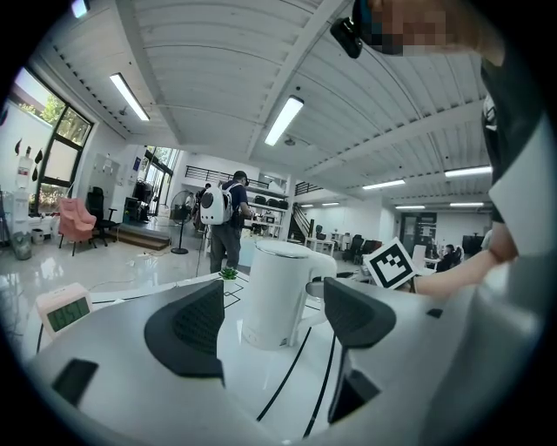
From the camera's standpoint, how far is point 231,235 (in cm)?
148.3

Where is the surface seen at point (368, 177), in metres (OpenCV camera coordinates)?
(2.745, -1.263, 3.376)

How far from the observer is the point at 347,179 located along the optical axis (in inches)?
152.62

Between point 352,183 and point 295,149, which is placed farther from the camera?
point 352,183

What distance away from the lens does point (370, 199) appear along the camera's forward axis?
4.424 metres

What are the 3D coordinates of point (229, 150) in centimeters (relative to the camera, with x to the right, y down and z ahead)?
(-128.5, -186.9, 320.1)

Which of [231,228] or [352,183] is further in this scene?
[352,183]

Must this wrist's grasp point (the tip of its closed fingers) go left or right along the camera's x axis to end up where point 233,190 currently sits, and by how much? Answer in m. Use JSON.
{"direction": "left", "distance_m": 0.537}

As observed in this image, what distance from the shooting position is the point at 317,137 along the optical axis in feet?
7.550

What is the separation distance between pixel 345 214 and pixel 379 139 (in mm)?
3617

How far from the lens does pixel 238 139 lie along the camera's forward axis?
277.4cm

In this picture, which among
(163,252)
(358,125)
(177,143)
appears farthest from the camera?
(177,143)

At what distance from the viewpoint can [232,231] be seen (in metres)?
1.489

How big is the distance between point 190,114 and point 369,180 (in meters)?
4.990

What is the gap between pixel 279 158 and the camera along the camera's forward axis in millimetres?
3514

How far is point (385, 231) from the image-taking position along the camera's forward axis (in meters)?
4.143

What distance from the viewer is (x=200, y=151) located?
296.2 cm

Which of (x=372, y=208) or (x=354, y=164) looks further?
(x=372, y=208)

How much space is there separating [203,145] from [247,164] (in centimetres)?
131.0

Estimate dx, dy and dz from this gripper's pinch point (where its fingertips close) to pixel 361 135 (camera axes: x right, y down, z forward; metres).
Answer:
(1.527, -1.577, 1.791)

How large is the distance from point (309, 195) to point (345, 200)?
1.532 meters

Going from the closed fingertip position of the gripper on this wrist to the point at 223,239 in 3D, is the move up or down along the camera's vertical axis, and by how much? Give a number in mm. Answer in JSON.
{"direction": "down", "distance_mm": 191}

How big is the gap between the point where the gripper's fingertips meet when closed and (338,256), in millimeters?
5176

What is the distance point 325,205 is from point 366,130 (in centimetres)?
394.5

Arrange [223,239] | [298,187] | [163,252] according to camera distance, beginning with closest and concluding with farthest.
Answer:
[223,239], [163,252], [298,187]

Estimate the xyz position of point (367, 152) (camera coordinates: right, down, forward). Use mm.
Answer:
(1779, -1305, 2116)

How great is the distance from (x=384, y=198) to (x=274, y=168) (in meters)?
4.172
